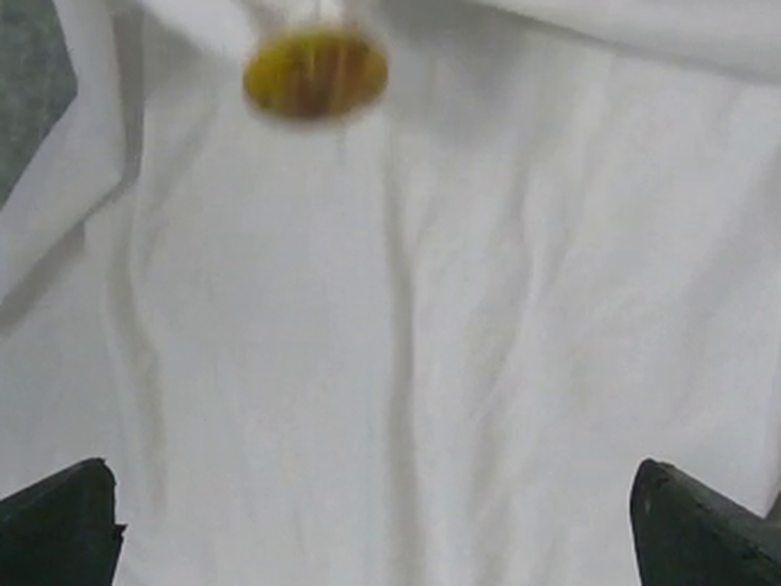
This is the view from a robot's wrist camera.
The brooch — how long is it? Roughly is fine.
4 cm.
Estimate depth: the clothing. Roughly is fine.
31 cm.
